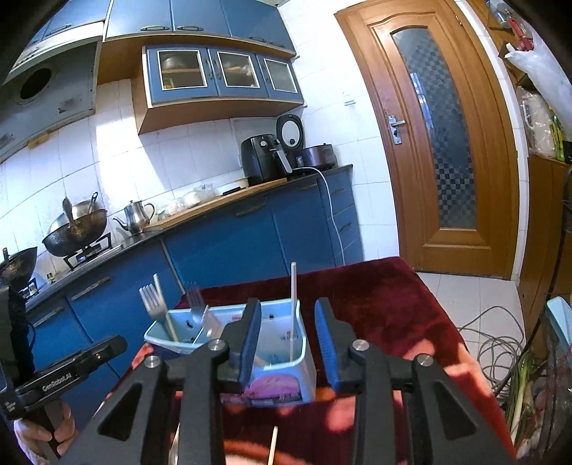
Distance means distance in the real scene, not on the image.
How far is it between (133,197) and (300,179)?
2.842ft

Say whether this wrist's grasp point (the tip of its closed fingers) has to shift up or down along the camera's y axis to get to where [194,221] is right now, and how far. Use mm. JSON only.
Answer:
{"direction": "up", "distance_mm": 126}

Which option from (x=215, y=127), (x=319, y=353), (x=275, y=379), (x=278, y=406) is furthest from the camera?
(x=215, y=127)

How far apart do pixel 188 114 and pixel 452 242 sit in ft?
5.60

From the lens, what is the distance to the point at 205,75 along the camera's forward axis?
80.1cm

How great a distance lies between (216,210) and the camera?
73.8cm

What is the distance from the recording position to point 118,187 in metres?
0.84

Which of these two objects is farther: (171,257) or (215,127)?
(215,127)

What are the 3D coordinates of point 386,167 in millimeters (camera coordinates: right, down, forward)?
(631, -512, 1220)

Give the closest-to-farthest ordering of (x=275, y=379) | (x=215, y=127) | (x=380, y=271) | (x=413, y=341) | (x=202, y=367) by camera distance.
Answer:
1. (x=202, y=367)
2. (x=275, y=379)
3. (x=413, y=341)
4. (x=380, y=271)
5. (x=215, y=127)

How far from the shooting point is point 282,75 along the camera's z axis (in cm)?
117.9

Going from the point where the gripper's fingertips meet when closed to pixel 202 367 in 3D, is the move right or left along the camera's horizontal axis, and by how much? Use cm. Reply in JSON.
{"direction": "left", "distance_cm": 3.0}

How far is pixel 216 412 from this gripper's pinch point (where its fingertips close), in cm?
8.5

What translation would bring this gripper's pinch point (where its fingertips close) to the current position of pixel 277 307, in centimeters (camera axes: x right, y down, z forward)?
(-1.1, 2.8, 10.4)

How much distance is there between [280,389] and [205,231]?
61.9cm

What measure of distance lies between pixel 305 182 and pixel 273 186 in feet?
0.79

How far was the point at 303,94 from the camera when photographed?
1.32 m

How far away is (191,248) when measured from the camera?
0.68 m

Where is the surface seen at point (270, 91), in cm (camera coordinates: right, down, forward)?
(-10.0, -97.4, 110.8)

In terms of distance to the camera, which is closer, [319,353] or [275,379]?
[275,379]

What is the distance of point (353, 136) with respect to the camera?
126.8 cm

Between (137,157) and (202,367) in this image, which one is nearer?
(202,367)

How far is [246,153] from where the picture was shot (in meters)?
1.15

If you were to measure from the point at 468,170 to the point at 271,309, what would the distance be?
51.94 inches

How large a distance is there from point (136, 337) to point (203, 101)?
3.452 feet

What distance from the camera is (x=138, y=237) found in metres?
0.66

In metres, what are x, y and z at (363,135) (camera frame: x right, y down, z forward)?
(0.494, -0.726, 1.223)
